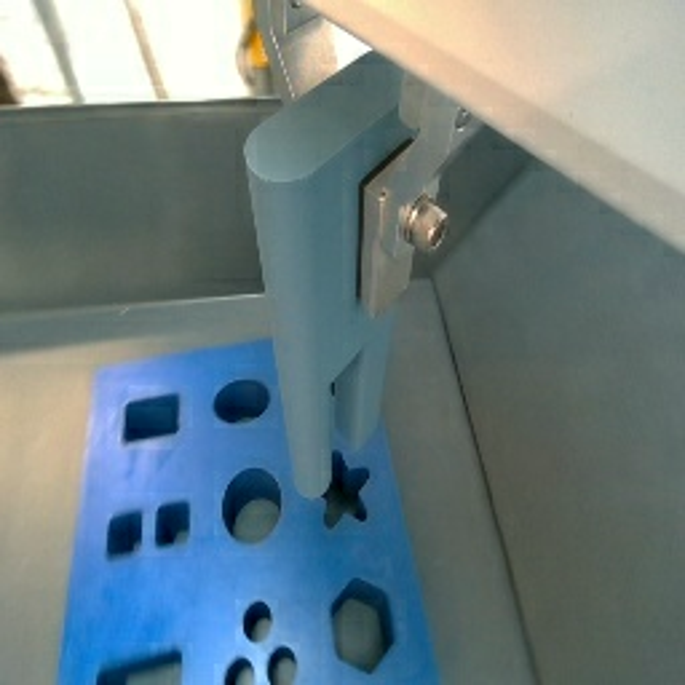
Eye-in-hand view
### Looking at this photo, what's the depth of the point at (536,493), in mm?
about 336 millimetres

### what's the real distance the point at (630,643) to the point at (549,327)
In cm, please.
about 18.1 centimetres

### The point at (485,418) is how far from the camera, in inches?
about 15.2 inches

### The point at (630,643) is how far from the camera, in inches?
about 10.6 inches

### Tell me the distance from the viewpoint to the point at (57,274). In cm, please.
about 41.3 centimetres

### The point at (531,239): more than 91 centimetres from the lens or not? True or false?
false

